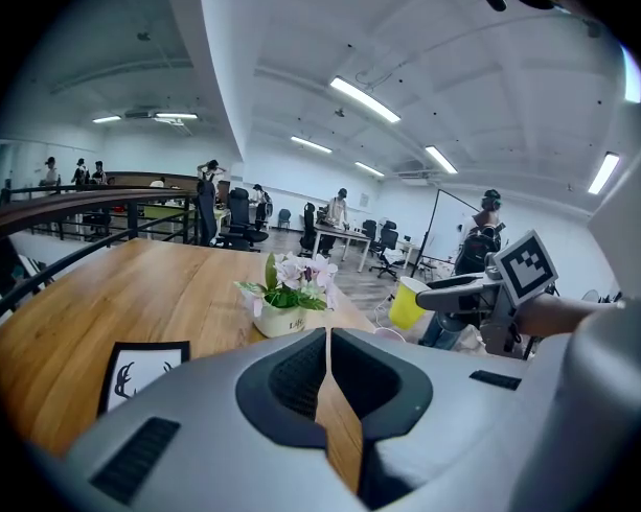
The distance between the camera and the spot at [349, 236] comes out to 2.92 m.
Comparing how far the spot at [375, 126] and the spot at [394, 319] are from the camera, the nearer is the spot at [394, 319].
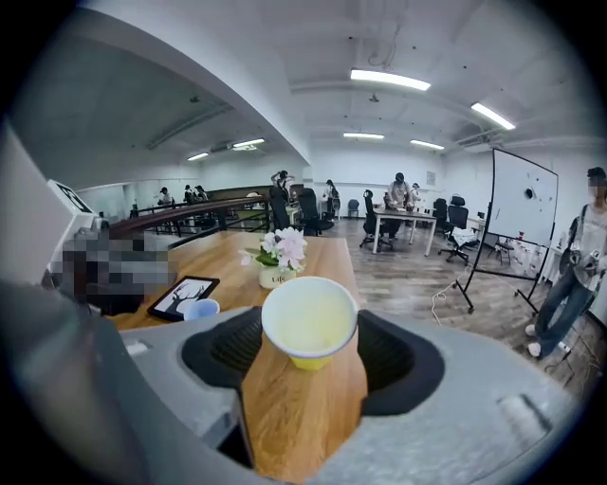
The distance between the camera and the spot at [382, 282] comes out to 1.70 m.
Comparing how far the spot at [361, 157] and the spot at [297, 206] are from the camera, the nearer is the spot at [297, 206].
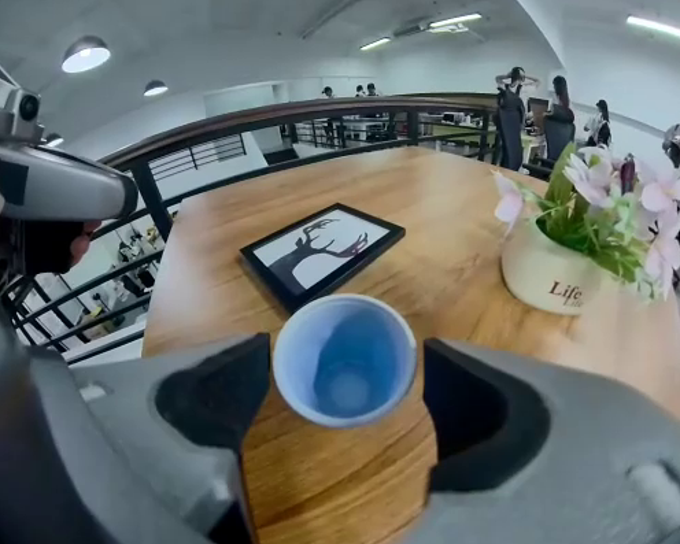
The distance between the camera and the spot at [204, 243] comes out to 0.34 m.
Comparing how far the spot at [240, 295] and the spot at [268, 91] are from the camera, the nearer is the spot at [240, 295].
